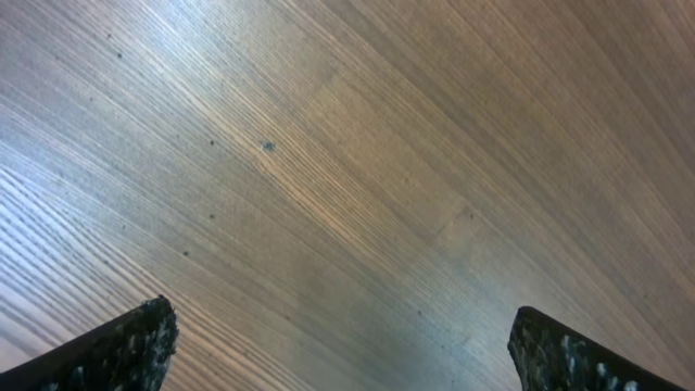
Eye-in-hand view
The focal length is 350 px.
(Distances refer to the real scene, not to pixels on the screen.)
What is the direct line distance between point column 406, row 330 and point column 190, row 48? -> 30.3 centimetres
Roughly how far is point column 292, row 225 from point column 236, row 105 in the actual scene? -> 10.6 centimetres
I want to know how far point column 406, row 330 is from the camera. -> 33.4 centimetres
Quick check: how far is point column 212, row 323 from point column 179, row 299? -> 3.4 centimetres
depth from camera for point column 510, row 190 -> 32.6 centimetres
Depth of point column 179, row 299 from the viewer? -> 29.3 centimetres
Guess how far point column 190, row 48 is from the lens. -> 26.1 centimetres
